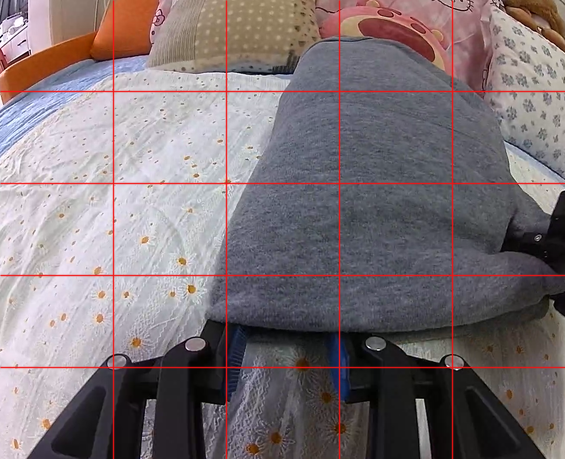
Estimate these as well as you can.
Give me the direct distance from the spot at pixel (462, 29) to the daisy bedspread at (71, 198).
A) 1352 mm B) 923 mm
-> B
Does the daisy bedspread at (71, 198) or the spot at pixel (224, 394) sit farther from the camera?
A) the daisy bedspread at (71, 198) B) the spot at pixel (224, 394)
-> A
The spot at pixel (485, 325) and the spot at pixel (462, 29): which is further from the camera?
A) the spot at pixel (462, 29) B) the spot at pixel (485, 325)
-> A
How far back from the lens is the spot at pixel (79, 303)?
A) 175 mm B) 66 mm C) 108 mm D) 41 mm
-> C
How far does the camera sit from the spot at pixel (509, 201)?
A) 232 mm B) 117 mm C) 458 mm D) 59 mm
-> B
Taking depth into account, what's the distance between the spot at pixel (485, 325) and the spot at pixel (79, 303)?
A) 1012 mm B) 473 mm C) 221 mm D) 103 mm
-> C
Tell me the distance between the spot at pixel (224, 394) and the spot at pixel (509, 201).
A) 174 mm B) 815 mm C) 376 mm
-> A
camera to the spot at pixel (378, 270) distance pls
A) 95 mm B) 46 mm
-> A
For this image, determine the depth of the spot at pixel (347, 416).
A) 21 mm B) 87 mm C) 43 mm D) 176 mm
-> B
